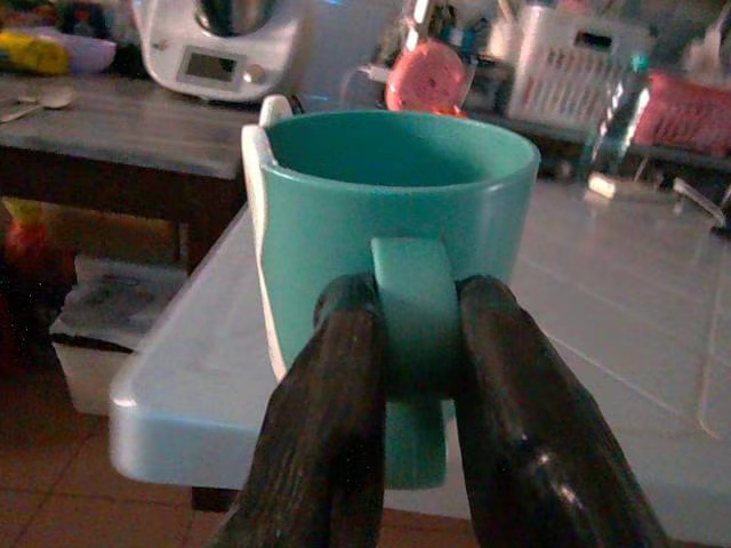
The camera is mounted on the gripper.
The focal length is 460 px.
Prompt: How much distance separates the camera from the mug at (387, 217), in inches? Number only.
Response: 3.7

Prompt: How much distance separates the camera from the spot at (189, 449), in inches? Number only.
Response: 7.8

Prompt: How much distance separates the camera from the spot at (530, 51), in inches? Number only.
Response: 31.9

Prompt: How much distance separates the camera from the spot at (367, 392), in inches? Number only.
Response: 2.5

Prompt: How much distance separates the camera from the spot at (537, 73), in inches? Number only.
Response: 32.5

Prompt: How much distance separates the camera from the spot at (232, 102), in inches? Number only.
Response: 36.8

